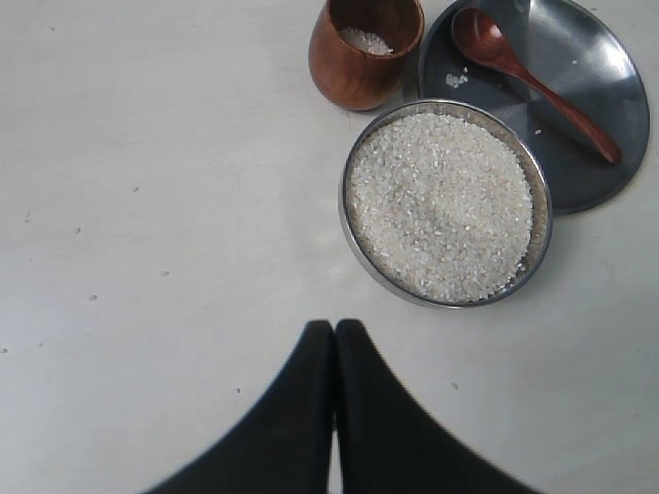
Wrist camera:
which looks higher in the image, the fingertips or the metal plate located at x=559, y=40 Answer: the metal plate located at x=559, y=40
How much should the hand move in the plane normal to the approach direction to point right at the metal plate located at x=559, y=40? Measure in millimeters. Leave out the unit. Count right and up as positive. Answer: (198, 65)
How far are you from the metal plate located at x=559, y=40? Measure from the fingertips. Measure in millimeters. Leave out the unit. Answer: 425
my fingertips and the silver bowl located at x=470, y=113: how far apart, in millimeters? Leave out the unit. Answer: 264
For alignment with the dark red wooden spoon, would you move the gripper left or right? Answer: right
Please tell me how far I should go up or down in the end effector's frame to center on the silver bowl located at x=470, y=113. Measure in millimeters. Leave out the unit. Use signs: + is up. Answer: 22
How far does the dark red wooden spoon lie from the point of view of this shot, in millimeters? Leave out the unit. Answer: 420
